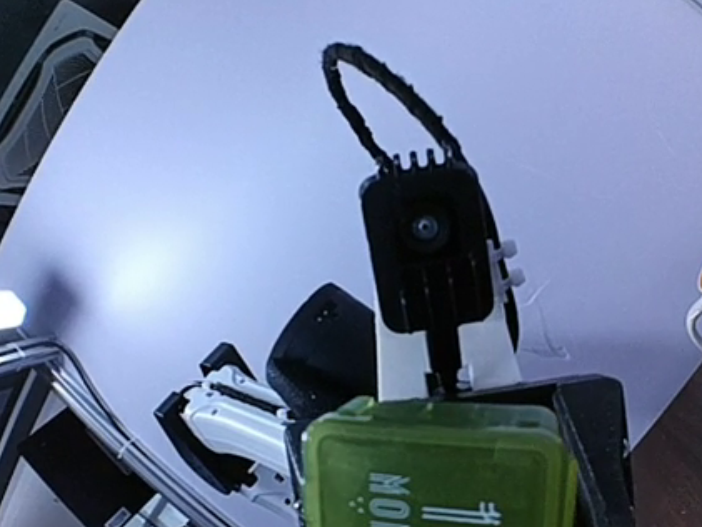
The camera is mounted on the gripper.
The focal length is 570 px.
The image puts point [305, 84] at a depth of 72.5 centimetres.
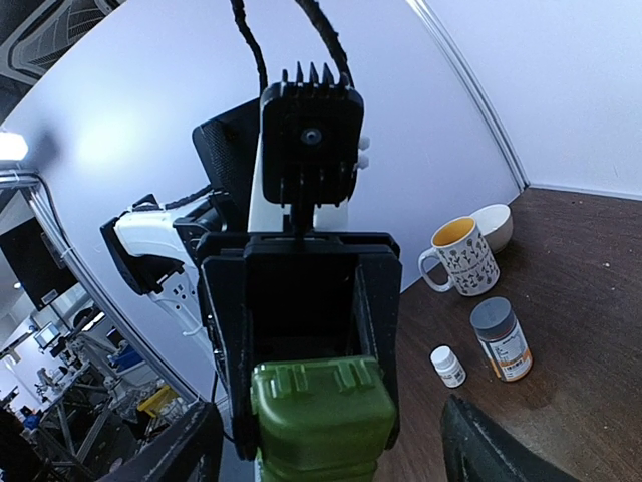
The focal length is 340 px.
The image puts point [199, 143] at a depth of 23.6 centimetres.
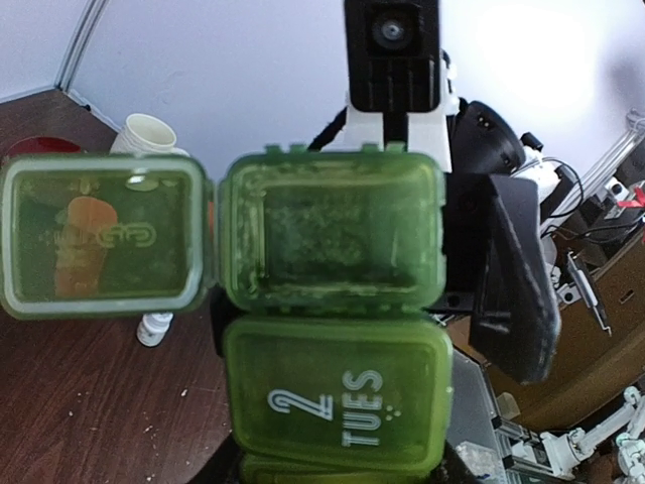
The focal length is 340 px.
The image puts point [542, 127] at a depth of 55.7 centimetres.
